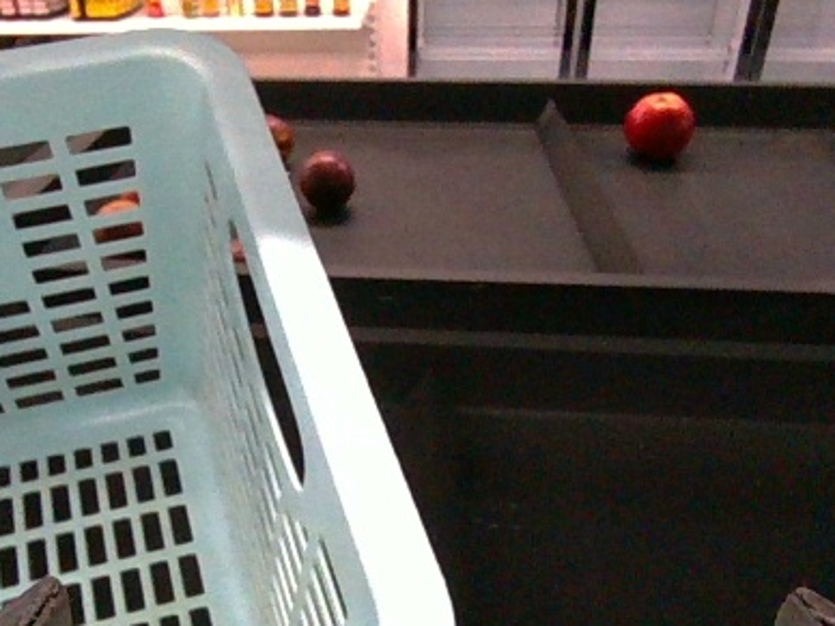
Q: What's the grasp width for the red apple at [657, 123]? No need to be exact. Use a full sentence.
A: To grasp the red apple at [657, 123], the gripper must open about 10 centimetres.
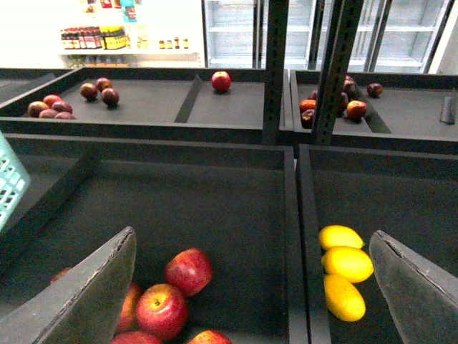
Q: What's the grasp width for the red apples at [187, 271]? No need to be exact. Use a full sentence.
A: To grasp the red apples at [187, 271], the gripper must open about 8 centimetres.
